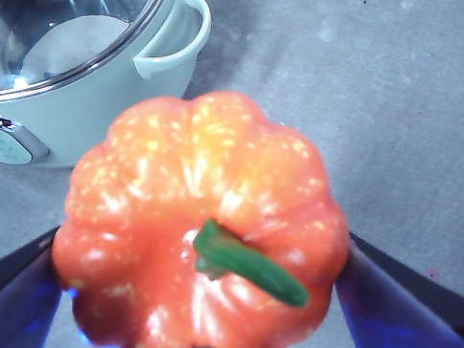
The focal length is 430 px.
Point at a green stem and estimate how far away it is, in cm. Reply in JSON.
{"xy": [222, 253], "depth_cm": 8.4}
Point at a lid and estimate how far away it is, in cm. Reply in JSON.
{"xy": [6, 27], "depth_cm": 43.0}
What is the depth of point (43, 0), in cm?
43.9
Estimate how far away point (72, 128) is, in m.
0.331
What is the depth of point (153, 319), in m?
0.079
